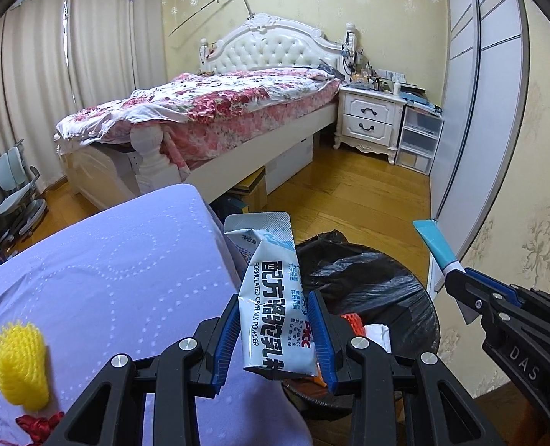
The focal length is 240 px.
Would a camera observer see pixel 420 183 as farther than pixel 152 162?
Yes

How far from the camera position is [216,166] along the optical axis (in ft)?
2.757

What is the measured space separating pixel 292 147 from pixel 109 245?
1.286 metres

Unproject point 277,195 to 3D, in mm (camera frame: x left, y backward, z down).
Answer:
(-14, -1353, -157)

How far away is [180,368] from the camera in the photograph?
0.192 feet

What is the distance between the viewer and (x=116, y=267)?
186 mm

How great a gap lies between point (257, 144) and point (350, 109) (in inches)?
42.38

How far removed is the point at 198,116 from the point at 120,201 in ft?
1.835

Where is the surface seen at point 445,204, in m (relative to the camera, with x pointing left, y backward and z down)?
(-0.930, -1.038, -0.120)

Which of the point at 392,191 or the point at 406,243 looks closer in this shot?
the point at 406,243

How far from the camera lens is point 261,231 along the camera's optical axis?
0.127 meters

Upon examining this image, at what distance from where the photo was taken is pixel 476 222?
55.9cm

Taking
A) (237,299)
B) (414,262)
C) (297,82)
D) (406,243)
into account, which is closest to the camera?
(237,299)

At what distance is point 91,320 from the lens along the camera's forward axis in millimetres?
140

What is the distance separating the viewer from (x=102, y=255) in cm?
20.0

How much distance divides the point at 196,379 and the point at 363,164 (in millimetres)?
1848

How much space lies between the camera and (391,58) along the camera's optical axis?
1531 millimetres

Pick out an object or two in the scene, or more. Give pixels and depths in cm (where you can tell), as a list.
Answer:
- yellow foam net (19, 367)
- purple-covered table (119, 260): 19.3 cm
- bin (372, 275): 35.8 cm
- red scrap (38, 428)
